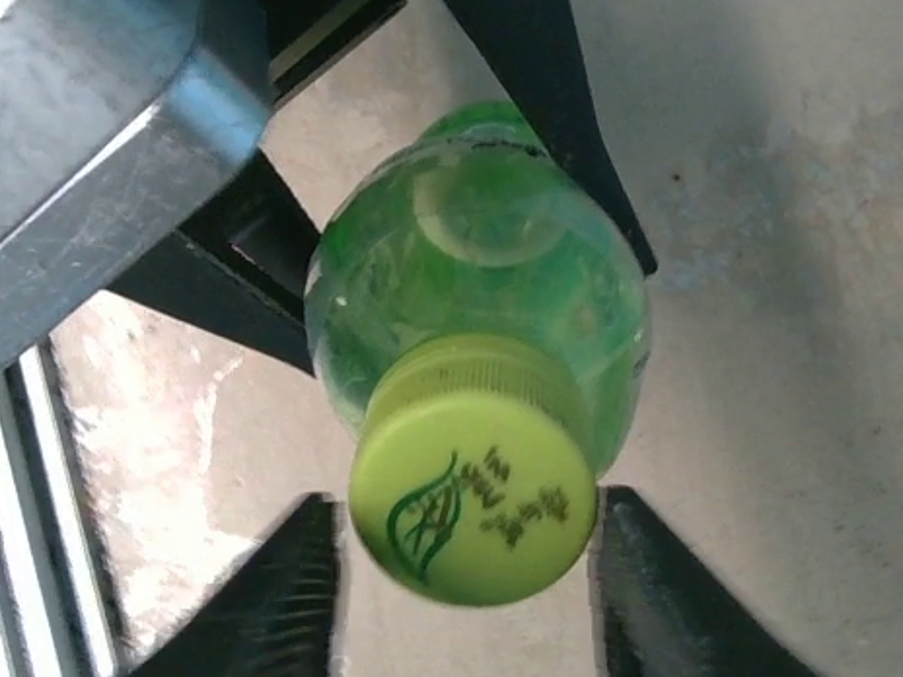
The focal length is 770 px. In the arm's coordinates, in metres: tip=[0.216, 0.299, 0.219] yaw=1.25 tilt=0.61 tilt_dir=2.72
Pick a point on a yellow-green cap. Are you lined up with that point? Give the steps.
Yellow-green cap: pixel (471, 502)
Where the gripper would land if lowered vertically: (467, 529)
Error right in the picture ≈ -0.001 m
Error up in the picture ≈ 0.006 m
Picture right, in the arm's axes = (cos(yaw), sin(yaw)) = (cos(1.25), sin(1.25)) = (0.315, 0.949)
Picture up, in the arm's axes = (-sin(yaw), cos(yaw)) = (-0.949, 0.315)
Move = error right × picture right + error up × picture up = -0.001 × (0.315, 0.949) + 0.006 × (-0.949, 0.315) = (-0.006, 0.001) m
New position = tip + move = (0.216, 0.299) + (-0.006, 0.001) = (0.210, 0.300) m
Distance to move = √((-0.006)² + 0.001²) = 0.006 m
Lined up (within 0.02 m)? 0.006 < 0.02, so yes
